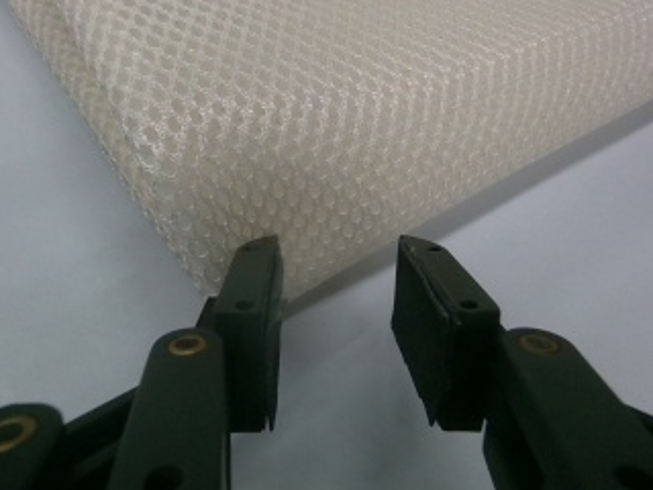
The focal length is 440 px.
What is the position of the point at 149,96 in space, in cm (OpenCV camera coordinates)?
(-3.8, -3.2, 9.2)

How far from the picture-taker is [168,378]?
0.059 metres

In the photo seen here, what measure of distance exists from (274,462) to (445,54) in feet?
0.407

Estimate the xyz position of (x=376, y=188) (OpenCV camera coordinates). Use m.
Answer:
(0.012, -0.013, 0.107)

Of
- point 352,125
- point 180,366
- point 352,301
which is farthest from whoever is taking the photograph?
point 352,301

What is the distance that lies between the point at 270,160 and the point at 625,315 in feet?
0.415

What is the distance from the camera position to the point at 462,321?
7.2 cm

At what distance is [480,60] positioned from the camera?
5.10 inches

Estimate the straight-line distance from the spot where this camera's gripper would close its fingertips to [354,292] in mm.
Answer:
29

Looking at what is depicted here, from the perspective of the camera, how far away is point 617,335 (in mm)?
145

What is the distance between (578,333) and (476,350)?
0.090 meters

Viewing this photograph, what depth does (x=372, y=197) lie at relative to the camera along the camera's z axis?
0.352 feet

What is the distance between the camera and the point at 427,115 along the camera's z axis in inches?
4.89

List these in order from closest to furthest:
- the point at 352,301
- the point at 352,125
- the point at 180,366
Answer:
1. the point at 180,366
2. the point at 352,125
3. the point at 352,301

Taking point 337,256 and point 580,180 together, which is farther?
point 580,180

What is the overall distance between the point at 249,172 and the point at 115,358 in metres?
0.069

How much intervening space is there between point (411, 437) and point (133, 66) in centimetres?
11.9

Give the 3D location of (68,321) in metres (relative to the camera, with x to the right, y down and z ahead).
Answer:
(-0.075, 0.022, 0.123)

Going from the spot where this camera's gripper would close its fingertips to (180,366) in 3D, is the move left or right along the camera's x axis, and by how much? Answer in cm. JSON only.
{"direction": "left", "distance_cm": 2.2}

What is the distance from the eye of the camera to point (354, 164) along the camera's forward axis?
10.2 centimetres

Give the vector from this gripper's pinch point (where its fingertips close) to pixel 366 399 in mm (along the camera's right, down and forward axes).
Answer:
(10, 37, 15)

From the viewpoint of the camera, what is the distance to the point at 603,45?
14.6 cm

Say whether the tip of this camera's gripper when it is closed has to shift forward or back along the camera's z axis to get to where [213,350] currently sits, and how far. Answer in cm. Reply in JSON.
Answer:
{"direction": "back", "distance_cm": 4.8}

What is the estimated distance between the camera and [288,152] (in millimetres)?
98

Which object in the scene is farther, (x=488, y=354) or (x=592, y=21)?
(x=592, y=21)

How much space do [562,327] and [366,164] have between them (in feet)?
0.291
